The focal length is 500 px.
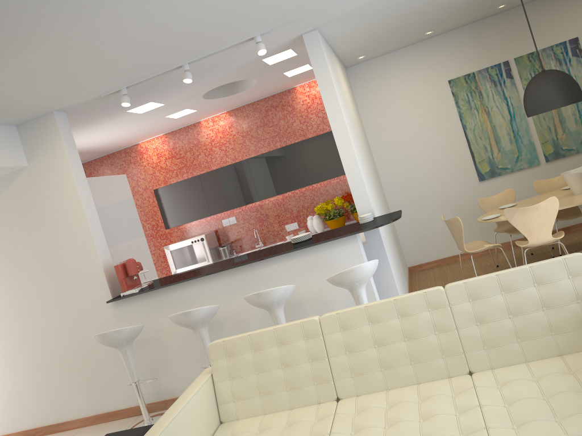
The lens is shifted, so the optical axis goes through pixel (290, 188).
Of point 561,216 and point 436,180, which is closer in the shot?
point 561,216

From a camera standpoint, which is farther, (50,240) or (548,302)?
(50,240)

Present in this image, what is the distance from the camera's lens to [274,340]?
3.20 meters

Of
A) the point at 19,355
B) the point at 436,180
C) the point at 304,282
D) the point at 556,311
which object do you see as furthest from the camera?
the point at 436,180

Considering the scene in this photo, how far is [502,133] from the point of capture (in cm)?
701

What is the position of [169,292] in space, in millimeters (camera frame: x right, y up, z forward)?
(-1186, -1021, 4917)

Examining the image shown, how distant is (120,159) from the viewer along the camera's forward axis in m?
8.39

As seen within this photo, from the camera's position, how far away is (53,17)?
3124 mm

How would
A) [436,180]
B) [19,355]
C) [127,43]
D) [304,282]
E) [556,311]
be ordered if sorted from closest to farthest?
[556,311]
[127,43]
[304,282]
[19,355]
[436,180]

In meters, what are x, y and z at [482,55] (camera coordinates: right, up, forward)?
(2.67, 1.85, 7.02)

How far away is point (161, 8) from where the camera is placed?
3.48 m

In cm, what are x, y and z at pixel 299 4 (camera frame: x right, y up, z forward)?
(7, 154, 422)

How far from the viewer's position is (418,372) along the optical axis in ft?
9.55

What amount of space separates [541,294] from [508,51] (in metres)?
5.09

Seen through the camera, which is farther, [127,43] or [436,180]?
[436,180]

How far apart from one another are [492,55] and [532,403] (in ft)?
18.7

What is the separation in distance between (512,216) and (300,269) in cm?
225

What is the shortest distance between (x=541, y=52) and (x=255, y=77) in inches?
154

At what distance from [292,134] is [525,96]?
10.9 ft

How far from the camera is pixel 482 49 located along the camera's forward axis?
23.0ft

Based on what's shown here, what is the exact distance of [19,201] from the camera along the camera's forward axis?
17.1ft

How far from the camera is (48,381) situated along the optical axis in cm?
531

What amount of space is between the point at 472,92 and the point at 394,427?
558 cm
